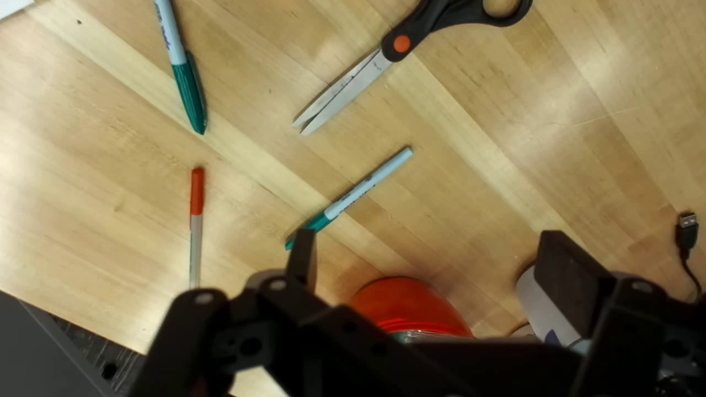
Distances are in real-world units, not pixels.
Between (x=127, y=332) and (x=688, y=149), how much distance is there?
56.4cm

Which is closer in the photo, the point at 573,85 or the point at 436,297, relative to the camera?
the point at 573,85

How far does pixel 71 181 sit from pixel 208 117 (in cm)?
13.1

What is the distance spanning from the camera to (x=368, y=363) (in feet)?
0.257

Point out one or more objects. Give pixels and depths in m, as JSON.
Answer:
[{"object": "scissors", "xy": [405, 44], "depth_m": 0.273}, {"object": "green-capped marker", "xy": [169, 30], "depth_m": 0.258}, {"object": "orange bowl", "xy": [408, 303], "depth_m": 0.355}]

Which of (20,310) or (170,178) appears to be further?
(20,310)

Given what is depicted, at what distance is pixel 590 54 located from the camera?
0.296 metres

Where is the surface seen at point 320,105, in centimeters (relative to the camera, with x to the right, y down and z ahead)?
(-2.5, -6.9, 29.8)

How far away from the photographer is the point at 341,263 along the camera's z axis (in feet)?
1.271

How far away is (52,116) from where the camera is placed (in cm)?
29.6

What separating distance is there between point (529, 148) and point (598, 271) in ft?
0.748

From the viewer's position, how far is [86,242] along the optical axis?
1.188 feet

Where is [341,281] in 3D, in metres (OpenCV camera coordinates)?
(-0.013, 0.082, 0.400)

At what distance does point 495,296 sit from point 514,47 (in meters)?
0.252

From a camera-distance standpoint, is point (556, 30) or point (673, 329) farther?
point (556, 30)

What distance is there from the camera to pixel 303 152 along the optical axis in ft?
1.059

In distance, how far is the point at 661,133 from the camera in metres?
0.333

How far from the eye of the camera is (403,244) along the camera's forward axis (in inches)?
14.93
